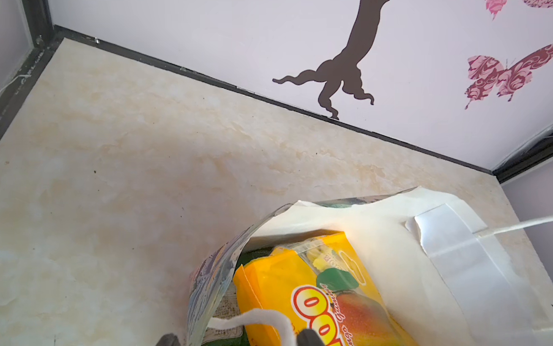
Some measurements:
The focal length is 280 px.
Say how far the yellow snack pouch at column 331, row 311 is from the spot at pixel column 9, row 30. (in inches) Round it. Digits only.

24

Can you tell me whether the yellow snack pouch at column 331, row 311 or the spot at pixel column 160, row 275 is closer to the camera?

yellow snack pouch at column 331, row 311

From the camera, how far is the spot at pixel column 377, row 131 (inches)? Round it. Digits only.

31

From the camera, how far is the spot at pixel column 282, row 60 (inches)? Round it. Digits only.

24

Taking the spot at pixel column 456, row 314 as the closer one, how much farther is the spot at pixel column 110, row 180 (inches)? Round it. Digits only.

5

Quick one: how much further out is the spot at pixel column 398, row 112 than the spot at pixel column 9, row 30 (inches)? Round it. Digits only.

13

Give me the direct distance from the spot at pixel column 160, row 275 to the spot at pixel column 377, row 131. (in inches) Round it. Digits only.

25

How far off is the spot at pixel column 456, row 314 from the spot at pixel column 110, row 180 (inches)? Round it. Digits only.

17

